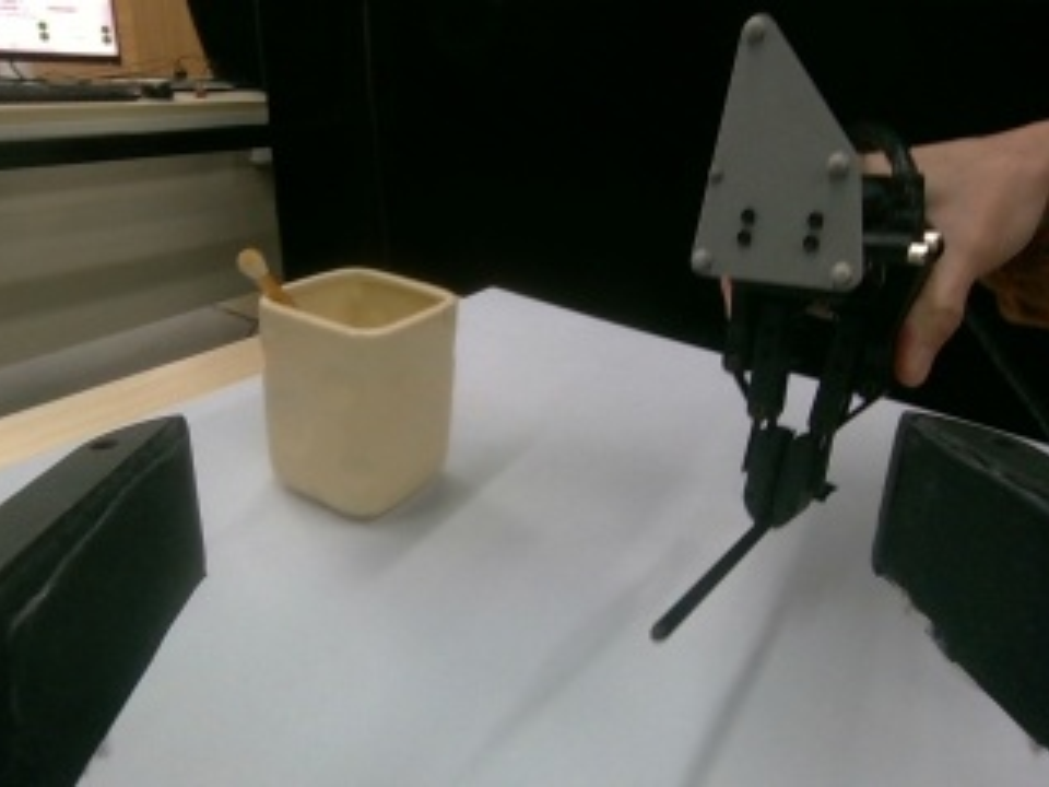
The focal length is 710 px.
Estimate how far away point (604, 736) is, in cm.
26.9
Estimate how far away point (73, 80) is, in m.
1.693
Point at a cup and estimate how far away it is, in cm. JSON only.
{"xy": [358, 395], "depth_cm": 33.7}
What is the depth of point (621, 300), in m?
1.065
